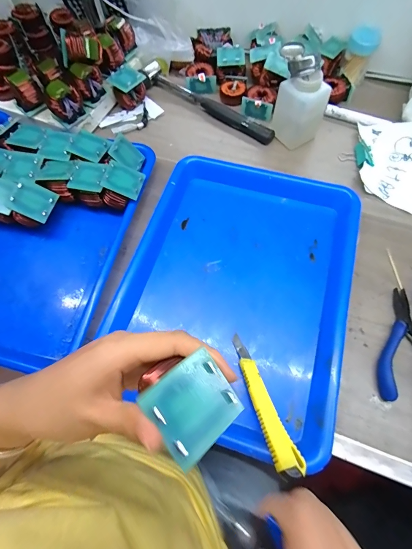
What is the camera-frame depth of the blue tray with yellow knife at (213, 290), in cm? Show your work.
Opposite edges: (279, 172), (221, 446)
Actual span across the line of sight: about 33.5 cm
Span in the image = sqrt((279 - 221)^2 + (446 - 172)^2) = 280 px
Focal length: about 300 px
Distance from the camera = focal length * actual span / span in the image = 300 * 33.5 / 280 = 35.9 cm
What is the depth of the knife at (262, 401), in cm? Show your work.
Opposite edges: (233, 338), (304, 476)
Actual span across the line of sight: about 15.2 cm
Span in the image = sqrt((304 - 233)^2 + (476 - 338)^2) = 155 px
Distance from the camera = focal length * actual span / span in the image = 300 * 15.2 / 155 = 29.4 cm
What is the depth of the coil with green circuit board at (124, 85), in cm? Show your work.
Opposite edges: (117, 69), (142, 102)
Actual span across the line of sight: about 6.8 cm
Span in the image = sqrt((142 - 117)^2 + (102 - 69)^2) = 41 px
Distance from the camera = focal length * actual span / span in the image = 300 * 6.8 / 41 = 49.8 cm
